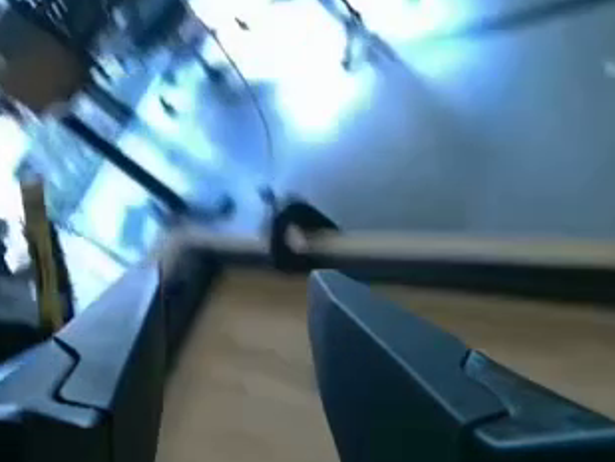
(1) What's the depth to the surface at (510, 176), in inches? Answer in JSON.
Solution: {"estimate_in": 68}
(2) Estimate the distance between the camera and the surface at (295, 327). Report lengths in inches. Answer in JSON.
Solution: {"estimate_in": 23}
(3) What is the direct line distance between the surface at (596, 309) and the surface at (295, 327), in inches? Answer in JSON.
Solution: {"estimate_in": 10}
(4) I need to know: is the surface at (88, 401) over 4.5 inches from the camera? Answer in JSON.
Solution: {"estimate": false}
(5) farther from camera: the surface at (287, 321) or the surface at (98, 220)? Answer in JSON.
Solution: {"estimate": "surface at (98, 220)"}
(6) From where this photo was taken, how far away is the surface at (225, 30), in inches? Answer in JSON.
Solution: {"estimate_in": 143}
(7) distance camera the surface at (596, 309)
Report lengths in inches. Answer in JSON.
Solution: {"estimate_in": 16}
